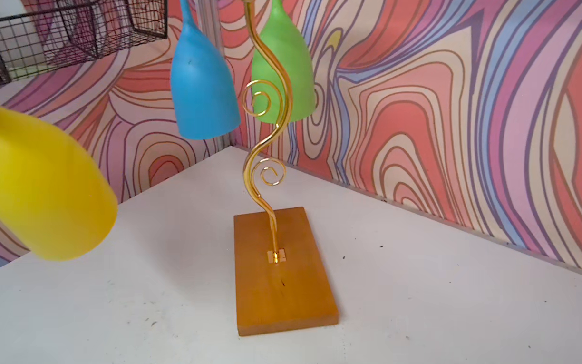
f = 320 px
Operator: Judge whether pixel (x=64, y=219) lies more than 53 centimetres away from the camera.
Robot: No.
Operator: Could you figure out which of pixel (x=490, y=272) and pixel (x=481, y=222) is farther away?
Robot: pixel (x=481, y=222)
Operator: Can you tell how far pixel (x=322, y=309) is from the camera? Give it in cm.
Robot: 37.1
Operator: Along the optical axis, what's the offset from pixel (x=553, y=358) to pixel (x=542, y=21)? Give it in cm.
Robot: 8.2
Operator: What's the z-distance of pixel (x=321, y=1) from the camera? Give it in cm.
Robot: 58.8
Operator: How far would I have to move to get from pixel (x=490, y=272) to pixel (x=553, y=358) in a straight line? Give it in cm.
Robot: 11.4
